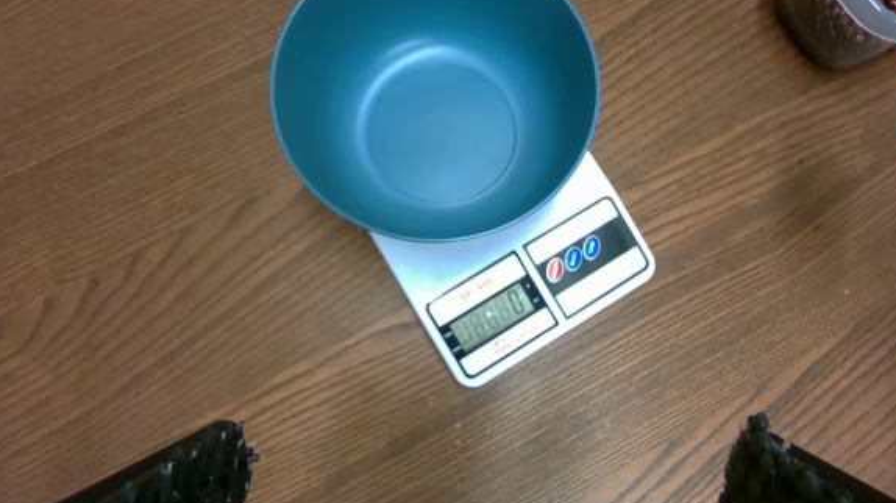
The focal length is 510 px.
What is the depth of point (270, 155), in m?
0.352
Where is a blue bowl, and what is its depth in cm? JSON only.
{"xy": [437, 80], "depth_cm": 32.8}
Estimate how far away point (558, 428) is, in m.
0.332
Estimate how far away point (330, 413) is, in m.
0.326
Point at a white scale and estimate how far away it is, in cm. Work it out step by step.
Pixel: (503, 288)
Edge pixels: (419, 314), (619, 198)
Span in the image = sqrt((619 - 419)**2 + (314 - 198)**2) = 231 px
Real span ~ 15.1 cm
Distance from the camera = focal length * real span / span in the image = 510 * 15.1 / 231 = 33.3 cm
